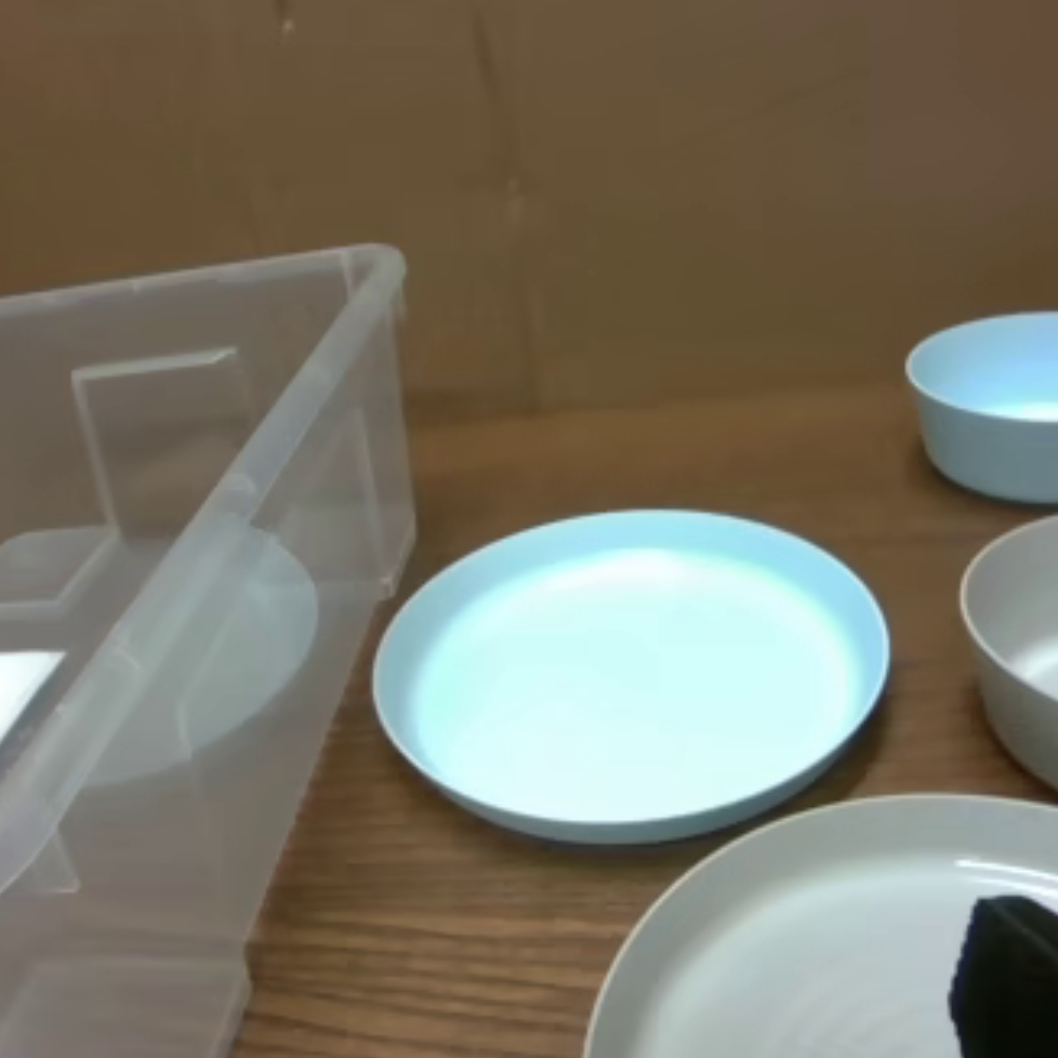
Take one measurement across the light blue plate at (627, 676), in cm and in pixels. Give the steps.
Real size ~ 18.5 cm
Edge pixels: (374, 676), (884, 676)
Size in the image = 884 - 374 = 510 px
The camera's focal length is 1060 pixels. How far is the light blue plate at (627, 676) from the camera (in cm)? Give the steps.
Distance from the camera = focal length * real size / size in the image = 1060 * 18.5 / 510 = 38.5 cm
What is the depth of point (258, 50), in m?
0.549
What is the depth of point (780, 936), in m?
0.290
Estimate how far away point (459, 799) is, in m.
0.351
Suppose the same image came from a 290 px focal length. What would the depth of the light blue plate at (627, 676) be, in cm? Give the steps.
Distance from the camera = focal length * real size / size in the image = 290 * 18.5 / 510 = 10.5 cm
